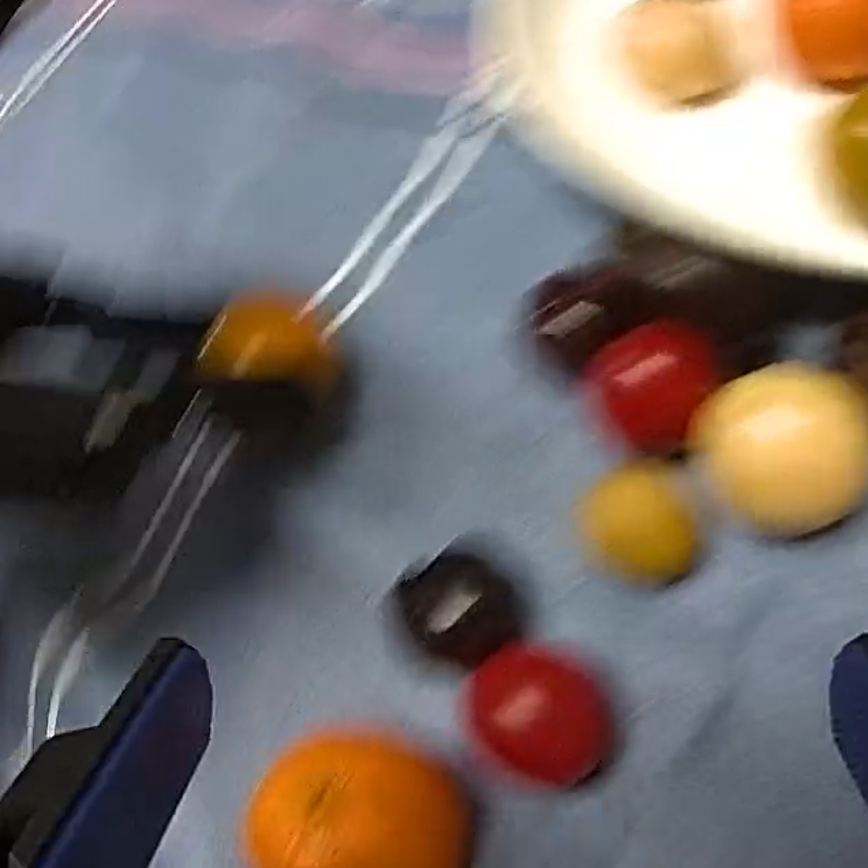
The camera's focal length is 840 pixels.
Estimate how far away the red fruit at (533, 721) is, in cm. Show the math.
True span: about 2.6 cm
Edges: (496, 759), (585, 670)
Span in pixels = sqrt((585 - 496)^2 + (759 - 670)^2) = 126 px
Distance = focal length * true span / span in pixels = 840 * 2.6 / 126 = 17.3 cm
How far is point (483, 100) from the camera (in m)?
0.293
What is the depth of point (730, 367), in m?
0.202
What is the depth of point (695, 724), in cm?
17.2
